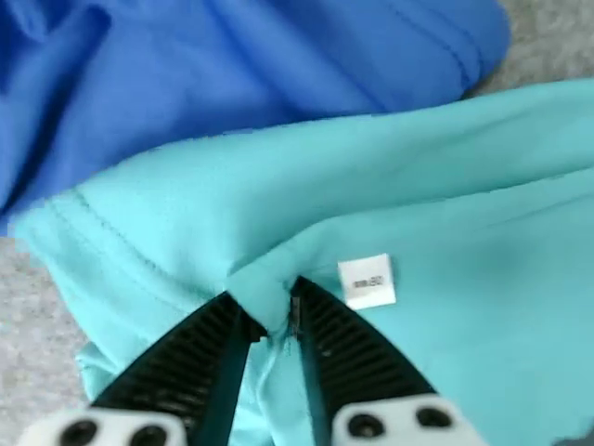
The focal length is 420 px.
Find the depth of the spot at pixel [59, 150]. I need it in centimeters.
Approximately 13.3 cm

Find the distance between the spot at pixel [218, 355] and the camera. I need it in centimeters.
Approximately 9.6 cm

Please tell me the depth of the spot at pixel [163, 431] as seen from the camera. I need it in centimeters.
Approximately 7.3 cm

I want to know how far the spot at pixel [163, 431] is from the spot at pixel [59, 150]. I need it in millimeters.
Approximately 97 mm

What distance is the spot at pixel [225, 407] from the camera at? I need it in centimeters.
Approximately 9.6 cm

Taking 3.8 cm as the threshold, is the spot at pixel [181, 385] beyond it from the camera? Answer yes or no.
Yes

